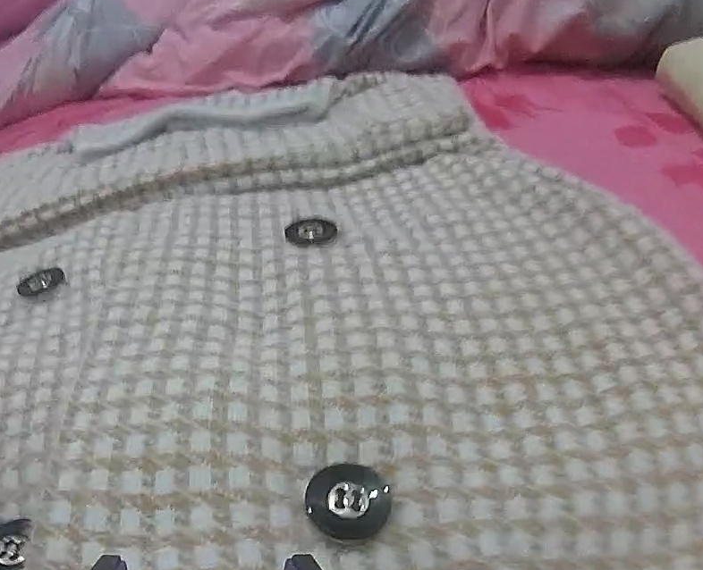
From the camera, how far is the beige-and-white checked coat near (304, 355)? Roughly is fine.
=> approximately 0.27 metres
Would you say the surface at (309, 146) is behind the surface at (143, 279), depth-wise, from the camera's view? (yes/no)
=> yes
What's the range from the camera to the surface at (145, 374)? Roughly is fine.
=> approximately 0.26 metres
